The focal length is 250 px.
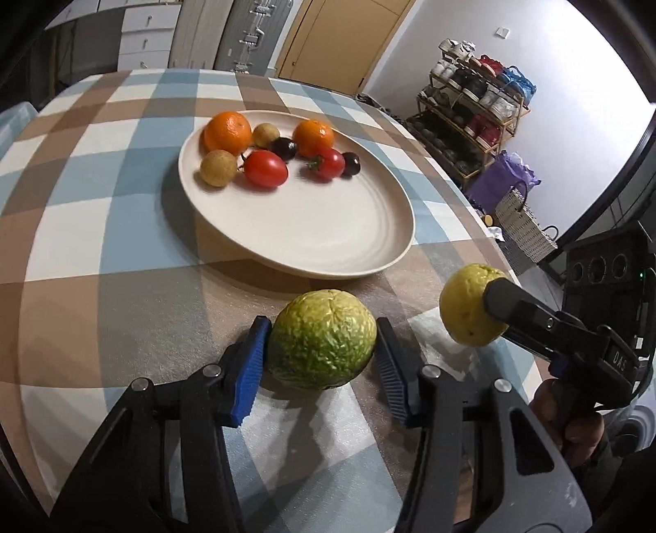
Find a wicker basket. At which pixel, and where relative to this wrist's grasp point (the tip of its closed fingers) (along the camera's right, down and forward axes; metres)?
(525, 234), offset (0.978, -0.141, 0.782)

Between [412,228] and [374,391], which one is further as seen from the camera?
[412,228]

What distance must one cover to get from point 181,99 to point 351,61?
2806mm

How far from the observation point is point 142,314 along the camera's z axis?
0.391ft

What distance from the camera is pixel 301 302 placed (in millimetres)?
120

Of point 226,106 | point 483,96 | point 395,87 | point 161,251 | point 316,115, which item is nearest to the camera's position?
point 161,251

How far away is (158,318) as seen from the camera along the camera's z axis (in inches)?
4.82

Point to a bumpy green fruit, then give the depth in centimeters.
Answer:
(324, 345), 10.5 centimeters

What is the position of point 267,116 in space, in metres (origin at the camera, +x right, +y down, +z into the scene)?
(-0.064, -0.164, 0.258)

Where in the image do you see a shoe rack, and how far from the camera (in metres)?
(472,107), 1.398 metres

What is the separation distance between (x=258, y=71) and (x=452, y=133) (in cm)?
160.1

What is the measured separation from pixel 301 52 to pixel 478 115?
182.5 cm

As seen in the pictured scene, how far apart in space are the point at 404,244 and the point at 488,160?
1798mm

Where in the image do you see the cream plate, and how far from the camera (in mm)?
(295, 230), 204 mm

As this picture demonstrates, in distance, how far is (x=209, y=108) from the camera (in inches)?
11.00

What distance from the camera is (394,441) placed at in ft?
0.426

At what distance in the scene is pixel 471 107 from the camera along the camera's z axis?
55.26 inches

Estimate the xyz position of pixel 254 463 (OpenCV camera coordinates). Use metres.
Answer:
(-0.036, 0.110, 0.097)

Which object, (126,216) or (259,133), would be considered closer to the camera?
(126,216)

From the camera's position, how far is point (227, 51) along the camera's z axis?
1.251 meters

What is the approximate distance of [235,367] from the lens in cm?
7.9
